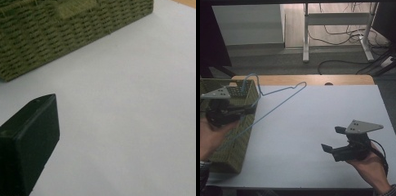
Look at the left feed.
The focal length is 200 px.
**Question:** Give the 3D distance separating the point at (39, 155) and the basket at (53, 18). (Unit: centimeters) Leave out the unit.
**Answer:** 34.0

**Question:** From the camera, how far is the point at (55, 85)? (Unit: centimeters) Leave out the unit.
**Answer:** 36.5

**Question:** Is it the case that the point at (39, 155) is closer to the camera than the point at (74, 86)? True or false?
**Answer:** True.

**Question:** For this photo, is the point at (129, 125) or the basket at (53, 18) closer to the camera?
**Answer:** point at (129, 125)

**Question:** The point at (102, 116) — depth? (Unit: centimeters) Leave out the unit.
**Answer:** 30.0

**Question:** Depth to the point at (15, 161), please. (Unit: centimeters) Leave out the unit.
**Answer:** 7.0

